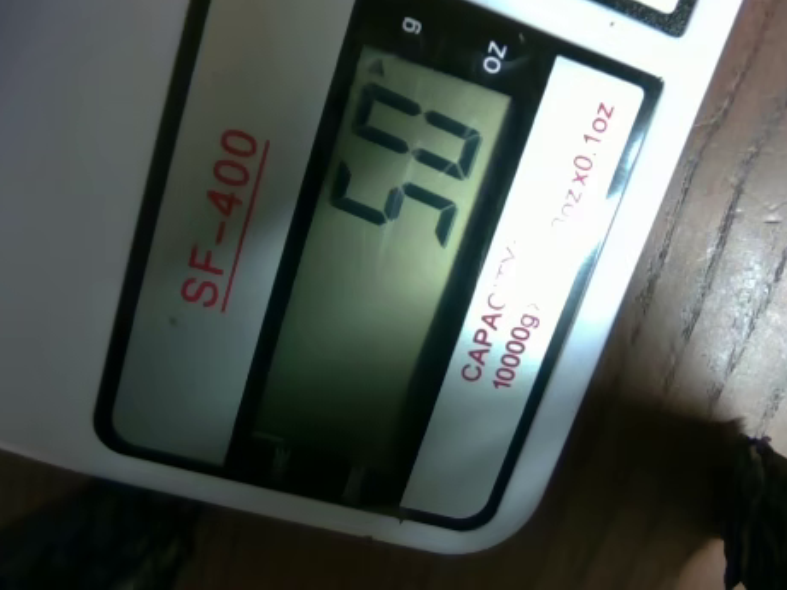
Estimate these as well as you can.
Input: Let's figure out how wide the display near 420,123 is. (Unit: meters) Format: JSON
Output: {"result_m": 0.019}
